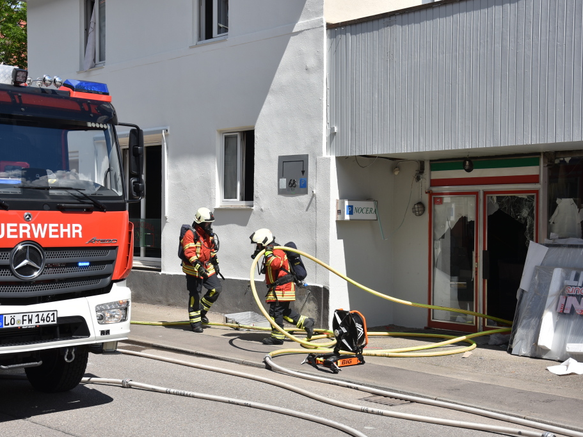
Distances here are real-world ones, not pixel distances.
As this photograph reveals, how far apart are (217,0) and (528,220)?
7265 mm

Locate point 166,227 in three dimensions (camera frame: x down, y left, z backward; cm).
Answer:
(19, 258, -1409)

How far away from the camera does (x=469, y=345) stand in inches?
392

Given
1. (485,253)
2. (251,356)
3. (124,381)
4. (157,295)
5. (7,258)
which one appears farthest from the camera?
(157,295)

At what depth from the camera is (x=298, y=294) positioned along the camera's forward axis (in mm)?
11431

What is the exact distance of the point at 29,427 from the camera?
5869 millimetres

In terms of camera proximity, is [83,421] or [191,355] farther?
[191,355]

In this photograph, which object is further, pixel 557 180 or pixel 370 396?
pixel 557 180

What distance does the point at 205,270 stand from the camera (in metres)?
11.0

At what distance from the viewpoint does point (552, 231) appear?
401 inches

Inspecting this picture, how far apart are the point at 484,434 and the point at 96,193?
415 centimetres

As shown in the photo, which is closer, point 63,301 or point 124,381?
point 63,301

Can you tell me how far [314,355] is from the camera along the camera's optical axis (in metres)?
8.64

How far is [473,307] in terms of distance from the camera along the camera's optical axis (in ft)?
36.5

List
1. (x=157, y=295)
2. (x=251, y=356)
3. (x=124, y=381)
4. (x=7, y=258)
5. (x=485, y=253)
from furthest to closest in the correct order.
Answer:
(x=157, y=295) → (x=485, y=253) → (x=251, y=356) → (x=124, y=381) → (x=7, y=258)

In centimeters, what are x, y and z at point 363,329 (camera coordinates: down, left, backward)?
(137, -89, -841)

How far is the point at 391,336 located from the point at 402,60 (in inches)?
167

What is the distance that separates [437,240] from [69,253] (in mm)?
6988

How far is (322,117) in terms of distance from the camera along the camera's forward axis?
11176 mm

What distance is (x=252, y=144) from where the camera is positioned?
12.8 meters

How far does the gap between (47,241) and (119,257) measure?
743mm

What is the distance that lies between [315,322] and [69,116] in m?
5.83

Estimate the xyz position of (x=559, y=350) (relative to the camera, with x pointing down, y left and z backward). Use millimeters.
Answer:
(1736, -3506, -8974)
